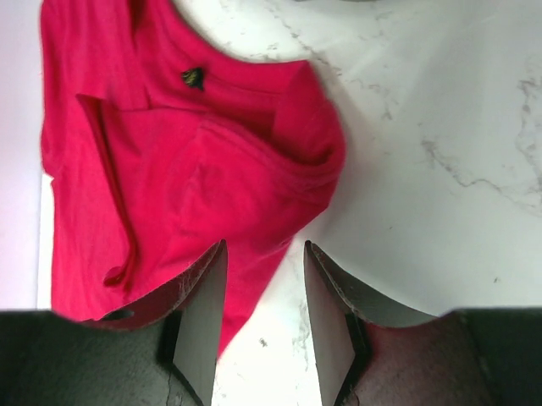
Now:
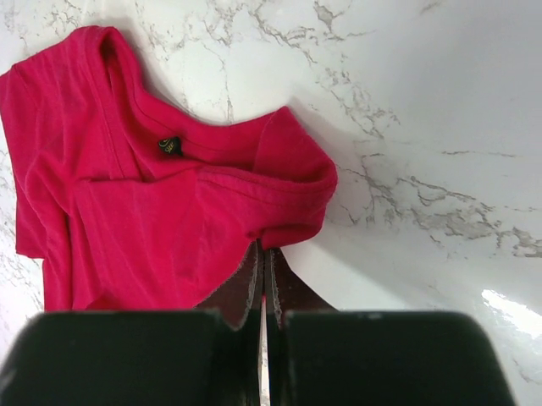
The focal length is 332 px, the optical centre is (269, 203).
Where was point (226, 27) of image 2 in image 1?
out of view
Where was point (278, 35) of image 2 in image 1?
out of view
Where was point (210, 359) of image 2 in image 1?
on the gripper
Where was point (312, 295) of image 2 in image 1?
on the gripper
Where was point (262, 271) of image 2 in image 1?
on the gripper
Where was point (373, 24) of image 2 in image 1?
out of view
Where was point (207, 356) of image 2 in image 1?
on the gripper
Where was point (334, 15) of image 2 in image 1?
out of view
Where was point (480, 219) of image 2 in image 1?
out of view
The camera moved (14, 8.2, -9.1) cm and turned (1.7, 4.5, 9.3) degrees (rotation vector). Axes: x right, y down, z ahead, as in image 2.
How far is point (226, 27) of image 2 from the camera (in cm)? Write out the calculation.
Same point in image 1: out of view, so can't triangulate
Depth ≈ 15.9 cm
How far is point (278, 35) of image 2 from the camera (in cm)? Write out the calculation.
Same point in image 1: out of view, so can't triangulate
Depth ≈ 14.4 cm
